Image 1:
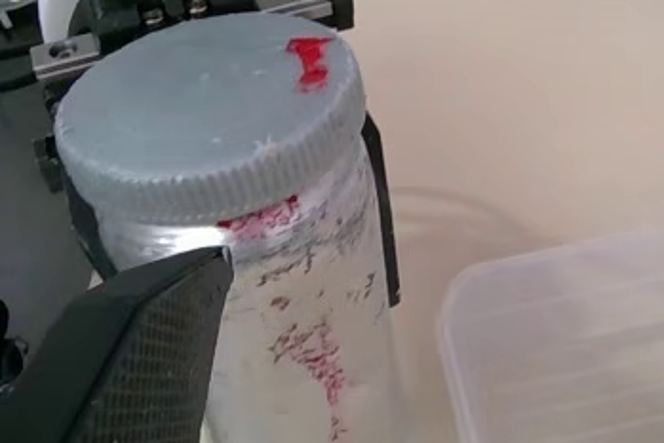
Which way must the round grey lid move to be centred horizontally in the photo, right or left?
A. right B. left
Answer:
A.
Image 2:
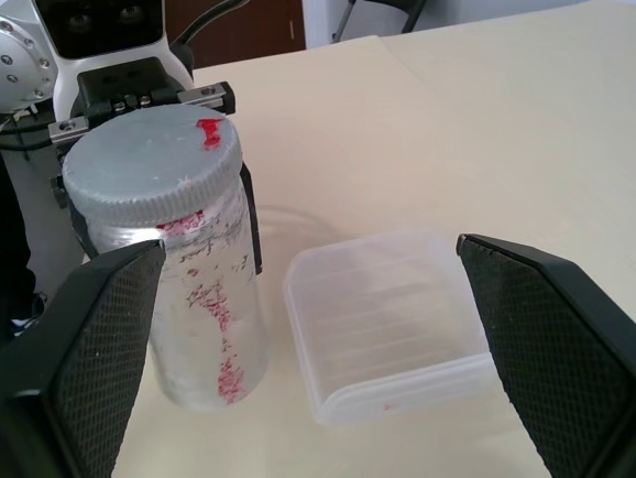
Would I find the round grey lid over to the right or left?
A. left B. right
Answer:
A.
